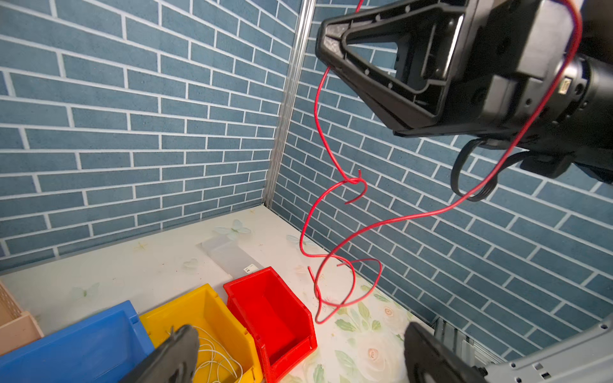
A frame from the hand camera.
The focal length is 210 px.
Measured at the fingertips, my distance to the red bin at (265, 298) is 442 mm.
